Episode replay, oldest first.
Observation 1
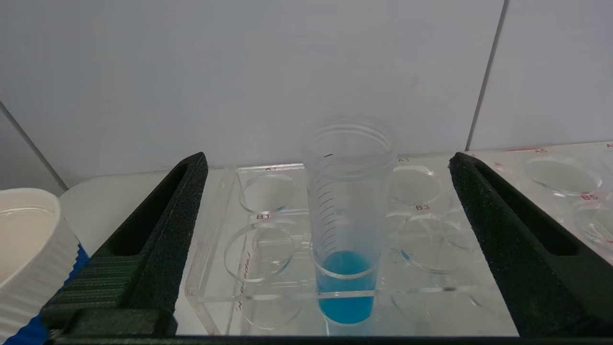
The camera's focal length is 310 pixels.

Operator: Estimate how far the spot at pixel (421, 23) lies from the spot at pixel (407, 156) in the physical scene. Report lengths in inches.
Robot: About 4.6 inches
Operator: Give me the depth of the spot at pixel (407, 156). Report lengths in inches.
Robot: About 11.5 inches
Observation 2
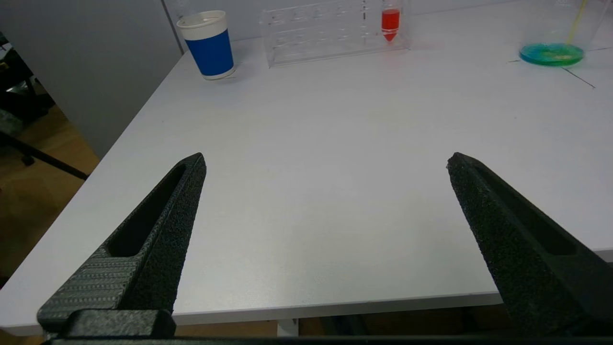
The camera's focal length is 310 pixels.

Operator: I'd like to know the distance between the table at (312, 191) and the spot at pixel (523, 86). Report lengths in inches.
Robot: About 12.0 inches
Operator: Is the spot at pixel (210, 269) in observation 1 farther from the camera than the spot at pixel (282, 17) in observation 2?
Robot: No
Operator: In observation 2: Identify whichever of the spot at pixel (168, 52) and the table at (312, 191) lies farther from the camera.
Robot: The spot at pixel (168, 52)
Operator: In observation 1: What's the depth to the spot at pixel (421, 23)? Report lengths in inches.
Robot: About 9.0 inches
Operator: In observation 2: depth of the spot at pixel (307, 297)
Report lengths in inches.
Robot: About 8.6 inches
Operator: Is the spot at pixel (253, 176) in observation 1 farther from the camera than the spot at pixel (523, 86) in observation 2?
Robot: No
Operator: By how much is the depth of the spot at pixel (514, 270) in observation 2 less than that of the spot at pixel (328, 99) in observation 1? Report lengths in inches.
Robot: 7.4 inches
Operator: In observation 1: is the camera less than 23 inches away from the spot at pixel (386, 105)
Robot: Yes
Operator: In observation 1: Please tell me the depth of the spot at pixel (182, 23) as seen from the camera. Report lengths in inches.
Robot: About 9.2 inches
